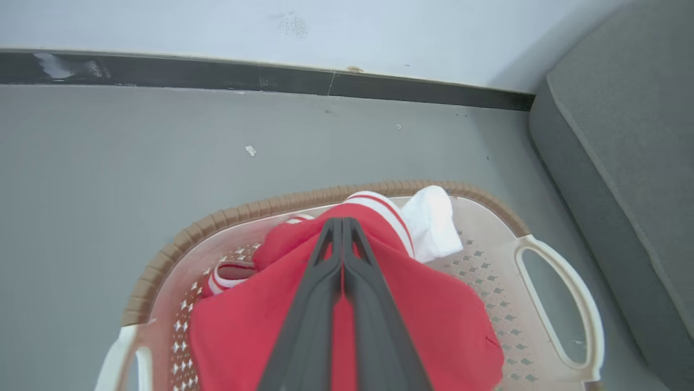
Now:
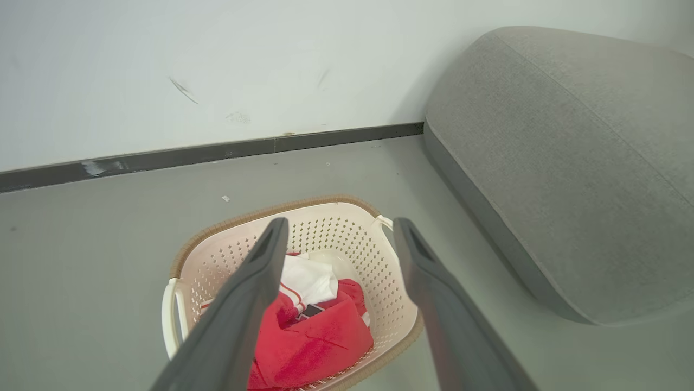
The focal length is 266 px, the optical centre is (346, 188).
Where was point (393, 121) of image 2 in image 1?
[493, 84]
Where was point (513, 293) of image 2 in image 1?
[622, 354]
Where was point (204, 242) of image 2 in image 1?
[213, 250]
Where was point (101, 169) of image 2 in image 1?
[66, 71]
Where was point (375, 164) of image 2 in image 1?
[461, 140]
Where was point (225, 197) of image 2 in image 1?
[250, 149]
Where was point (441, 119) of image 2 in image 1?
[586, 92]
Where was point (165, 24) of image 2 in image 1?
out of view
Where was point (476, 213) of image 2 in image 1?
[597, 237]
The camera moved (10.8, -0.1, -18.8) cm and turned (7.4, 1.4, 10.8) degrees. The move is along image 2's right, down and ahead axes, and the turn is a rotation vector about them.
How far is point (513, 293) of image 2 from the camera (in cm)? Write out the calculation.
Same point in image 1: (622, 354)
Lens distortion: too large to triangulate
Depth by eye ≈ 54.0 cm
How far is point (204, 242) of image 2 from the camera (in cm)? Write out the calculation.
Same point in image 1: (213, 250)
Lens distortion: small
Corrected for the turn = (213, 250) rotated by (-7.4, -1.4, -10.8) degrees = (217, 315)
Parallax in y = 315 - 242 = 73 px
Pixels from centre = 315 - 188 = 127 px
Depth = (focal length * move down - pixels from centre * move ahead) / parallax = (266 * (-0.1) - 127 * (-18.8)) / 73 = (-26.6 - (-2387.6)) / 73 = 2361 / 73 = 32.3 cm
